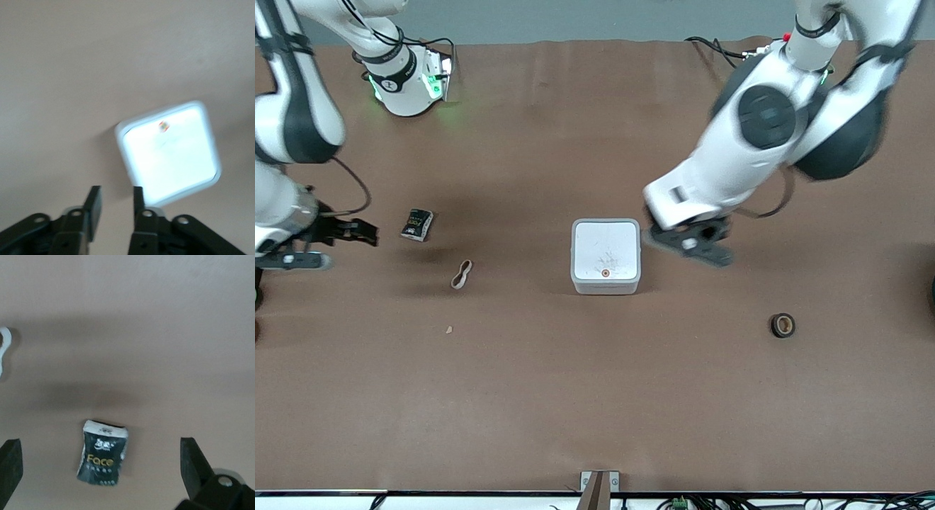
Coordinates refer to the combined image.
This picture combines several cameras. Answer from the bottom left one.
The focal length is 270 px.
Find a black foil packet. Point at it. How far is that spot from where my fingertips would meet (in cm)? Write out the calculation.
Where the fingertips would meet: pixel (101, 443), depth ≈ 16.4 cm
Black foil packet: pixel (102, 452), depth ≈ 32.3 cm
Ahead = object depth - fingertip depth = 32.3 - 16.4 = 15.9 cm
Right of the fingertips ≈ -0.9 cm
Down from the fingertips ≈ 6.9 cm
Total distance = √(ahead² + right² + down²) = √(15.9² + (-0.9)² + 6.9²) = 17.4 cm
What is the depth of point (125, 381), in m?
0.33
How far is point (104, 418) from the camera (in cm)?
34.3
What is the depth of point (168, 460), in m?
0.35
